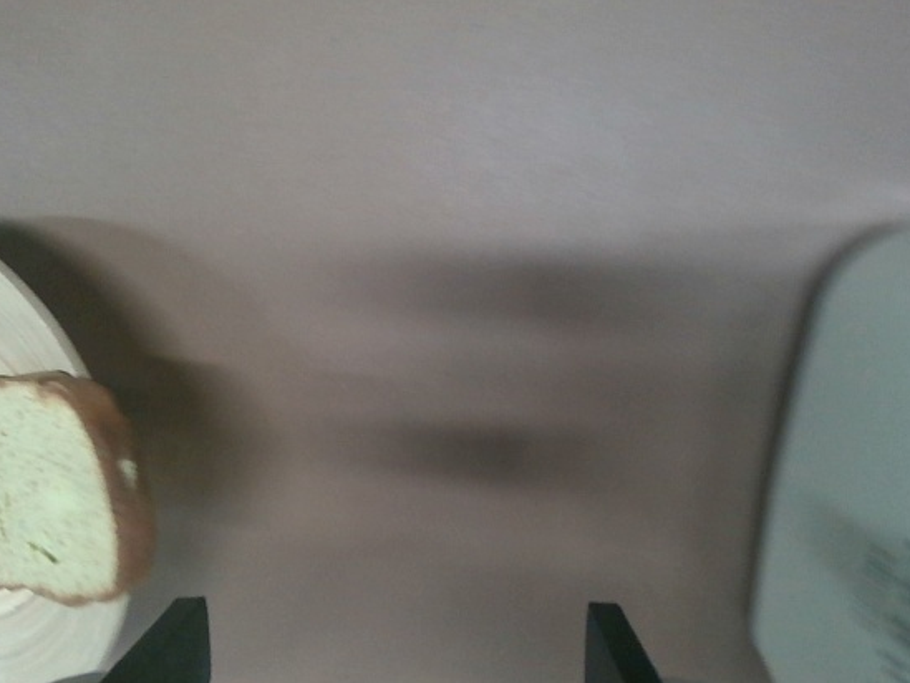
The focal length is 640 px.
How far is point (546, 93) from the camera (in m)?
0.306
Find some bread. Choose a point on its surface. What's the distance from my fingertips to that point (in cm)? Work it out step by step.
Where the fingertips would meet: pixel (404, 617), depth ≈ 16.4 cm
Bread: pixel (42, 440), depth ≈ 29.5 cm
Forward = object depth - fingertip depth = 29.5 - 16.4 = 13.1 cm
Right of the fingertips ≈ -17.7 cm
Down from the fingertips ≈ -3.4 cm
Distance = √(forward² + right² + down²) = √(13.1² + (-17.7)² + (-3.4)²) = 22.3 cm
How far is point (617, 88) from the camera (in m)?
0.300
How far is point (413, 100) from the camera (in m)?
0.316
